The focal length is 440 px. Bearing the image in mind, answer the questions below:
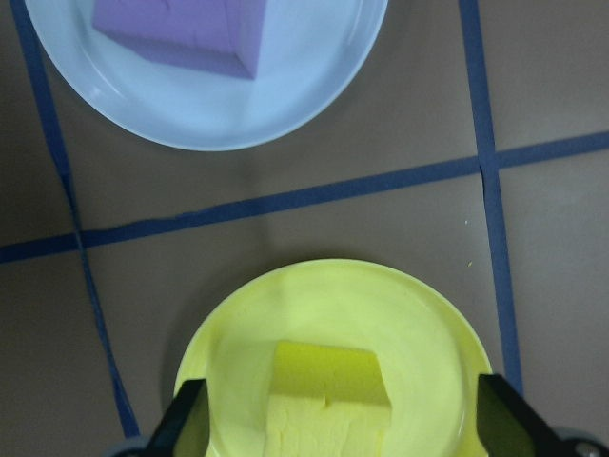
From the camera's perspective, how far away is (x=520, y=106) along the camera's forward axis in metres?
0.259

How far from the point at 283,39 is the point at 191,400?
0.646ft

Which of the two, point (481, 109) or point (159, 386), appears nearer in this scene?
point (481, 109)

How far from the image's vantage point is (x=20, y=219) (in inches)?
10.50

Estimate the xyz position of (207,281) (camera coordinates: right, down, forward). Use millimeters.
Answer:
(-63, 34, 277)

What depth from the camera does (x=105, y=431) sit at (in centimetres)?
29.2

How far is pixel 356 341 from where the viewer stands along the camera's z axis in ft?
0.905

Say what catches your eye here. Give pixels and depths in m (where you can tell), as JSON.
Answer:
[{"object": "purple block", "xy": [181, 34]}, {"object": "yellow block", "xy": [328, 390], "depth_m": 0.234}, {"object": "pale plate", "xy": [285, 106], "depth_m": 0.251}, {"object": "yellow plate", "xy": [238, 323], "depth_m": 0.274}]

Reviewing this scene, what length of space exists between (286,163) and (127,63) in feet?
0.346

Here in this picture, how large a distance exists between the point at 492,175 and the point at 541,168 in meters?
0.030

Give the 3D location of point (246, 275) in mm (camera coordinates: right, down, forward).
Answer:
(-38, 30, 275)

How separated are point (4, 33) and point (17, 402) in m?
0.228

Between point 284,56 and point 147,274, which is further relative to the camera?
point 147,274

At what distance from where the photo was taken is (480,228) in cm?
27.3

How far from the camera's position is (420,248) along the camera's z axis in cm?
27.3

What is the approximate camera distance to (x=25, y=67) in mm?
252

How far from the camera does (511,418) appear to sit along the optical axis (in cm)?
12.0
